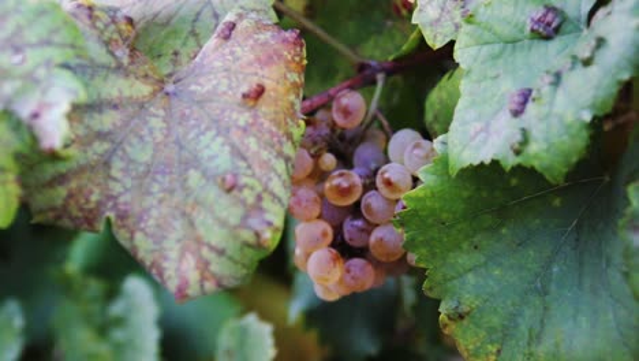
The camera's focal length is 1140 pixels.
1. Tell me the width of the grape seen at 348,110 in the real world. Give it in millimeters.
15 mm
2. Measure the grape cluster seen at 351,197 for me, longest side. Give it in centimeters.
8.0 cm
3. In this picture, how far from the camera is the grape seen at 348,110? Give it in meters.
0.448 m
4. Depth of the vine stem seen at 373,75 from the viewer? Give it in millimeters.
468 mm
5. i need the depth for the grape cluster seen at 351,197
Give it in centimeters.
44.2 cm
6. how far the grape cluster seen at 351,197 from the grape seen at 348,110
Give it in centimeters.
3.5 cm
